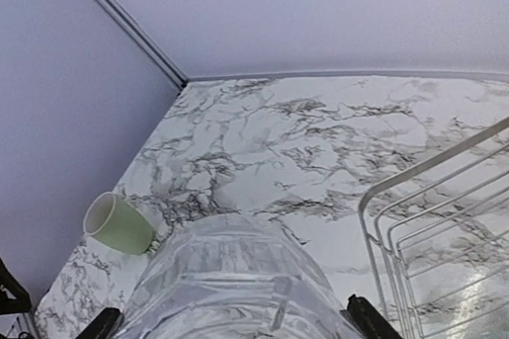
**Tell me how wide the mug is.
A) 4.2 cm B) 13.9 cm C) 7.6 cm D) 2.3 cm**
C) 7.6 cm

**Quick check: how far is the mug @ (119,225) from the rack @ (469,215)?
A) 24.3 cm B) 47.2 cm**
B) 47.2 cm

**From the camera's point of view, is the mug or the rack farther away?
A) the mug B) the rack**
A) the mug

